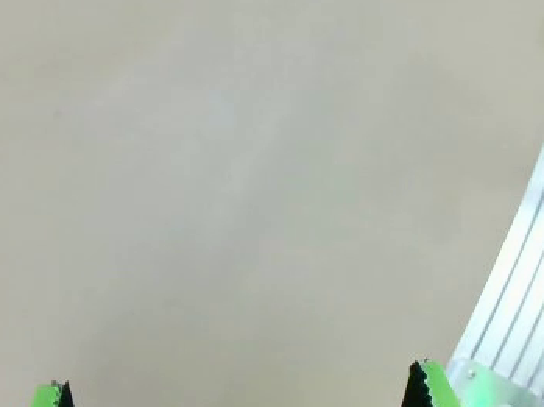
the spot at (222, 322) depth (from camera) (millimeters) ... 402
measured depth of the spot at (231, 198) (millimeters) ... 419
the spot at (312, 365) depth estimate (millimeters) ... 417
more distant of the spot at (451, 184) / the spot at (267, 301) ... spot at (451, 184)
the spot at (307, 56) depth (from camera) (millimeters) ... 457
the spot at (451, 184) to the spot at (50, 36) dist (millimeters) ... 351
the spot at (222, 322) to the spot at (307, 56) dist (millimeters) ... 224
